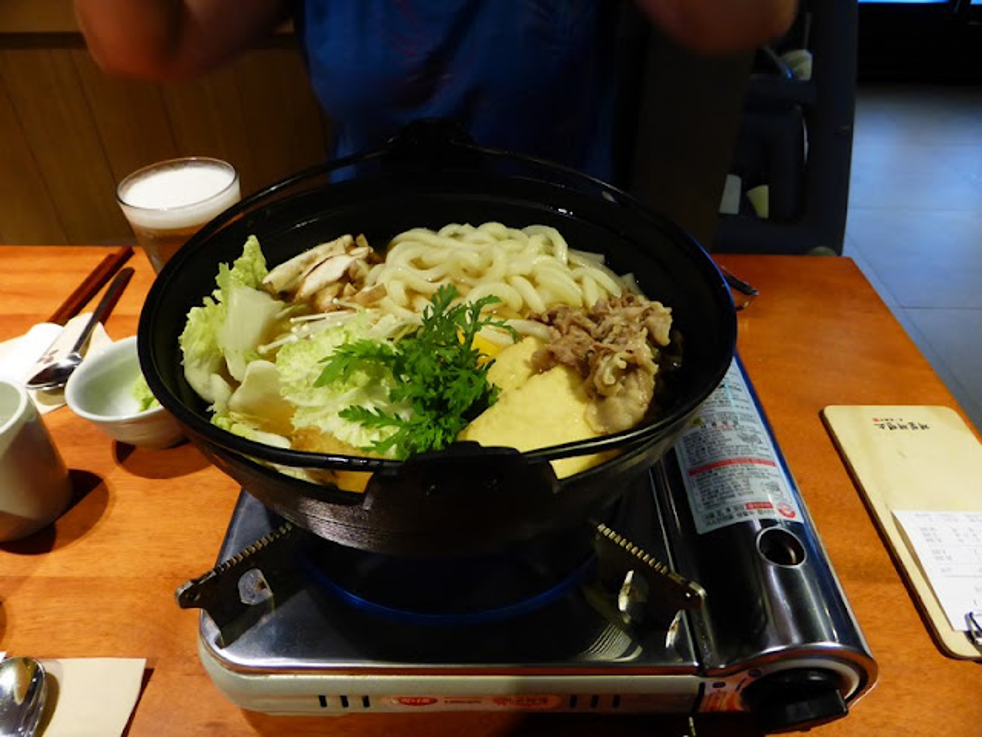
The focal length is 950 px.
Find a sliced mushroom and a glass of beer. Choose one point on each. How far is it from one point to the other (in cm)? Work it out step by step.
Sliced mushroom: pixel (304, 264), depth ~ 49.6 cm
Glass of beer: pixel (175, 201), depth ~ 62.3 cm
Difference across the image ~ 12.3 cm
Depth difference = 62.3 - 49.6 = 12.7 cm
Distance = sqrt(difference across the image**2 + depth difference**2) = sqrt(12.3**2 + 12.7**2) = 17.7 cm
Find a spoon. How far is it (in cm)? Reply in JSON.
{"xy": [74, 355], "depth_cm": 57.0}
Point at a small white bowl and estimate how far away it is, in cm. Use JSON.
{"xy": [118, 398], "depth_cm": 53.6}
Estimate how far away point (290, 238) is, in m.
0.508
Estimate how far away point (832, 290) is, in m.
0.626
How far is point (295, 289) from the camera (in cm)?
49.5
